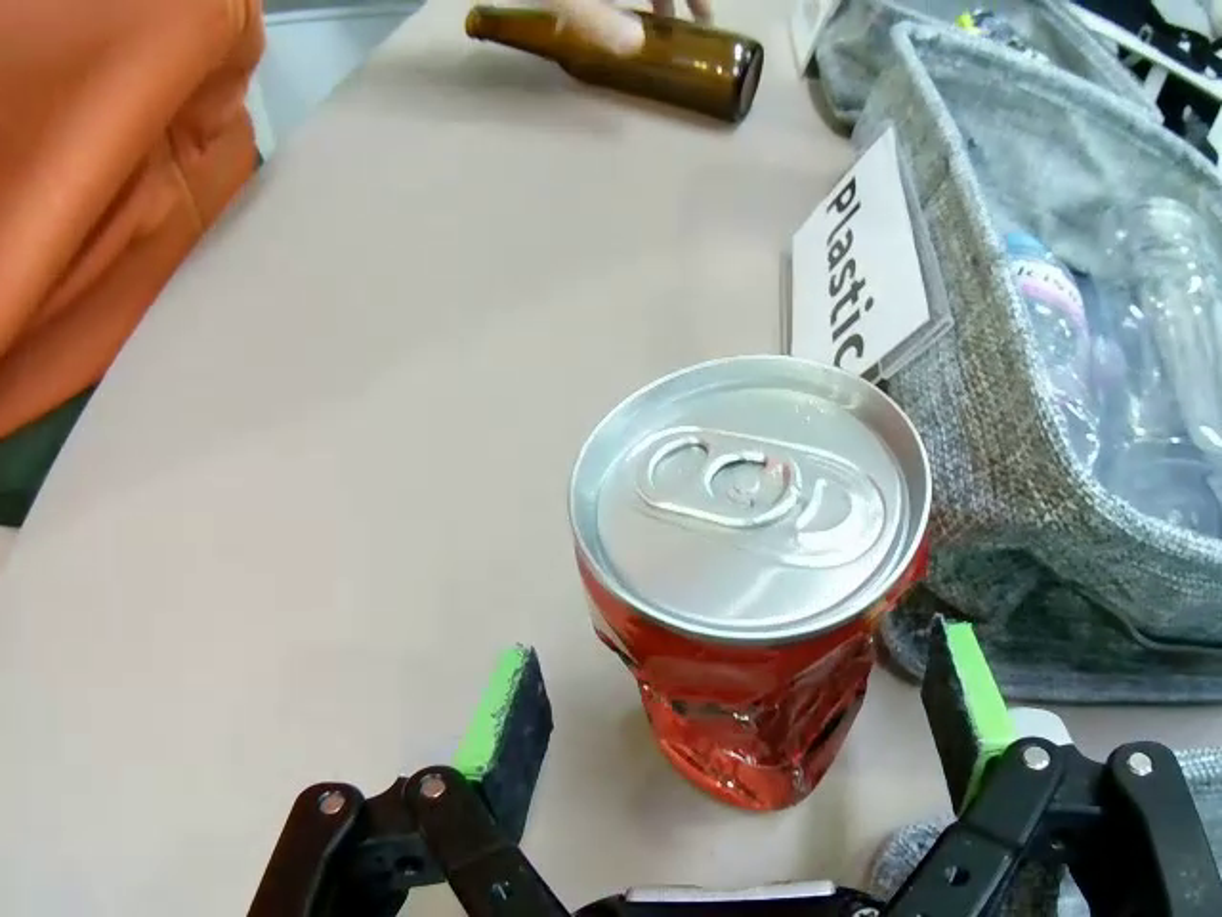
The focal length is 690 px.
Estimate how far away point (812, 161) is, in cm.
35.7
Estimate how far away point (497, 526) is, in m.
0.223
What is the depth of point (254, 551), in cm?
21.1
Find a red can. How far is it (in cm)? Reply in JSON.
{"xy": [749, 575], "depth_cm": 8.7}
